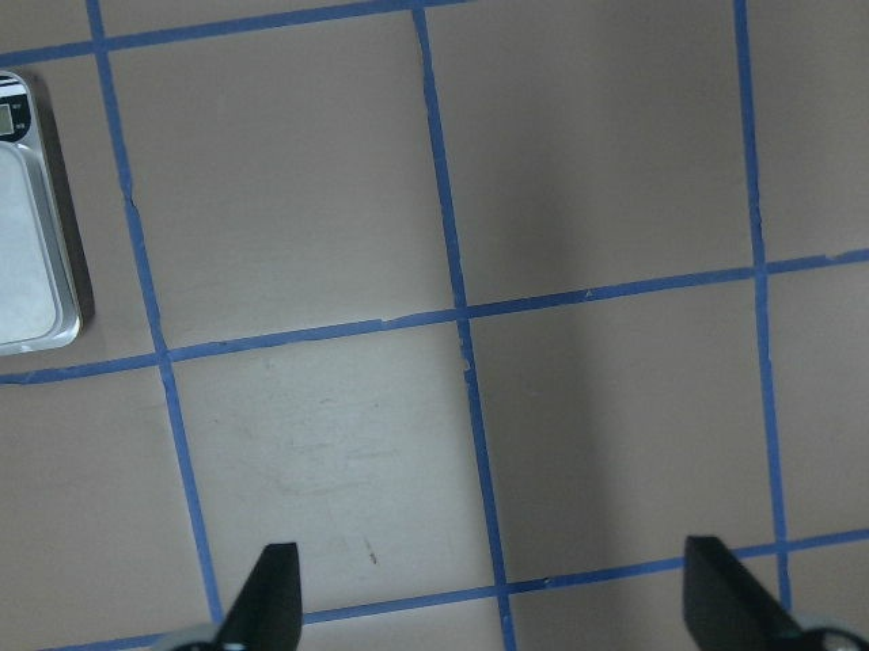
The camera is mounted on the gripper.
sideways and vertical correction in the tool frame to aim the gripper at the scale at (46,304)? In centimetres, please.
Move the gripper 30.0 centimetres to the left and 4.1 centimetres up.
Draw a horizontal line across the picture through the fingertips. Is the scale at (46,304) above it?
Yes.
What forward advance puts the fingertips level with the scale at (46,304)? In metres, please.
0.302 metres.
